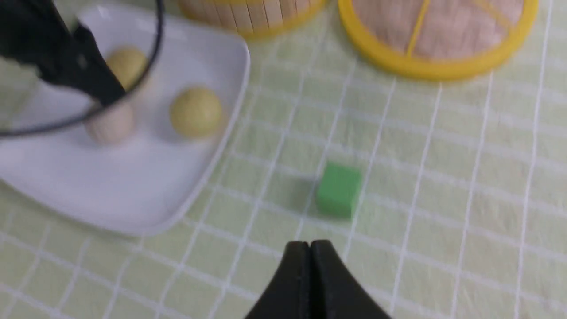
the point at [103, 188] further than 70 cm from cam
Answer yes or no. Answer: no
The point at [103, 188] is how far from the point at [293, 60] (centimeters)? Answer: approximately 25.6 cm
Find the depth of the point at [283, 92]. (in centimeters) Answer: approximately 46.0 cm
